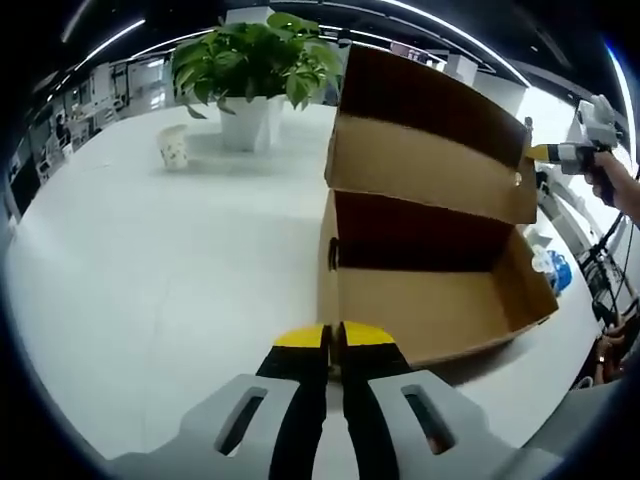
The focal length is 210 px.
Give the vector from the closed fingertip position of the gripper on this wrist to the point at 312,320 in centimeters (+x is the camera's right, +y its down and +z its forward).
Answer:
(-1.4, 3.7, 7.1)

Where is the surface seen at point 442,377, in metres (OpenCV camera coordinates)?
(0.120, 0.154, 0.160)

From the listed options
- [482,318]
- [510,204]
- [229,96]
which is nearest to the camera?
[482,318]

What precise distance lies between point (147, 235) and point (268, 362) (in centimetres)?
28.7

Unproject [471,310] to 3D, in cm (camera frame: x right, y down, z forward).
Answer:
(18.7, 10.4, 21.9)

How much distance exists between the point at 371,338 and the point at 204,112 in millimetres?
930

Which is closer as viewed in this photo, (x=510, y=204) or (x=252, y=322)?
(x=252, y=322)

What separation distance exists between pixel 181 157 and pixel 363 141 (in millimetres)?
356

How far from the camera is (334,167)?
0.202 meters

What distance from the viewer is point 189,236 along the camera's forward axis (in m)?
0.238

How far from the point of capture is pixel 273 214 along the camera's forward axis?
0.957 feet

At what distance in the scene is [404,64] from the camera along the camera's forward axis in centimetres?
16.4

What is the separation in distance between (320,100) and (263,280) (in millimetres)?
3100

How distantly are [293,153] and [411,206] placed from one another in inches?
12.44

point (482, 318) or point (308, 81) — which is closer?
point (482, 318)

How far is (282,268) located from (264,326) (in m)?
0.071

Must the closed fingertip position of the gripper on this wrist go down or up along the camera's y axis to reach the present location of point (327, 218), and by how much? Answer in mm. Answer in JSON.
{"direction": "up", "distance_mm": 63}

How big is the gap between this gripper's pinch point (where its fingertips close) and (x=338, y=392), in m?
0.096

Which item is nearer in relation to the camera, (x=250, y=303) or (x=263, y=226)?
(x=250, y=303)

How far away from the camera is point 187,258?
0.215 m

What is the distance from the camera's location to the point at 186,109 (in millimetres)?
695

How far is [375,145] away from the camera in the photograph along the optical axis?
20.6cm

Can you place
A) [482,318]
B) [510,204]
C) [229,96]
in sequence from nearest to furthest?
[482,318] < [510,204] < [229,96]

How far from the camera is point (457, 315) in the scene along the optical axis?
0.692 ft

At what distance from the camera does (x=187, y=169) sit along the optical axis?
345mm

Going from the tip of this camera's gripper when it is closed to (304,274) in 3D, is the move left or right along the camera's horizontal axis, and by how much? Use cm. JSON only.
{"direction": "left", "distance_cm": 2.5}

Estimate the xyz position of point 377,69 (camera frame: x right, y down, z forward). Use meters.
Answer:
(0.051, -0.170, 0.170)
